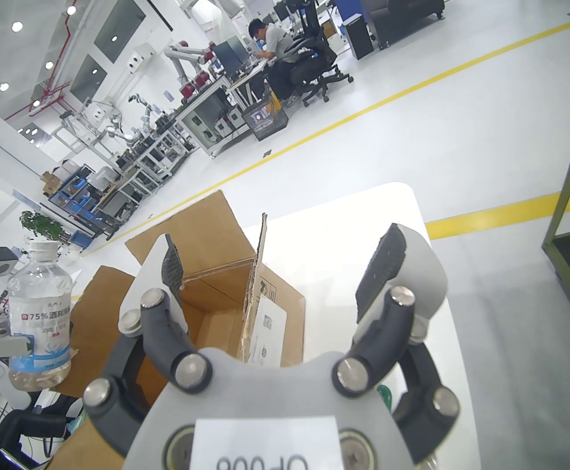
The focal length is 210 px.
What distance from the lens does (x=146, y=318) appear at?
0.240 feet

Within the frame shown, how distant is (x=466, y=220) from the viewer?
923 mm

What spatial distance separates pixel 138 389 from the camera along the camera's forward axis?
0.067 metres

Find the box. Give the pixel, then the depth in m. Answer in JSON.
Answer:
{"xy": [190, 235], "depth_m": 0.360}

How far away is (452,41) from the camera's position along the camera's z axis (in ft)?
6.178

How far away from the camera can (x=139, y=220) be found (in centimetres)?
403.7

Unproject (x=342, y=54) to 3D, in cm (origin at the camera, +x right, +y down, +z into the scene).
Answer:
(101.4, -275.3, 338.5)

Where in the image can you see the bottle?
[40, 311]

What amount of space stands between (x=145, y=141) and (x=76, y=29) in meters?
3.367

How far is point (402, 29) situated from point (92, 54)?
6.800m

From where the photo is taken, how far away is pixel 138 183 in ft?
14.831

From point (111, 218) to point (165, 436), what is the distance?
226.82 inches

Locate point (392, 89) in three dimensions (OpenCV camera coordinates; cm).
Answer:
(105.6, -125.2, 193.9)

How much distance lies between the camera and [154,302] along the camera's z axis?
77 mm

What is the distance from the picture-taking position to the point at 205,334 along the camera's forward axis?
522mm

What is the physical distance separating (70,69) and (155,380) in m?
8.012

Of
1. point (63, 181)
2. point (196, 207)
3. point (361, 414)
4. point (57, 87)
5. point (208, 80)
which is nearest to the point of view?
point (361, 414)

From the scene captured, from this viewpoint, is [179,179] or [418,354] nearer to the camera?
[418,354]

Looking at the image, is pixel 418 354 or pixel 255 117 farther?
pixel 255 117
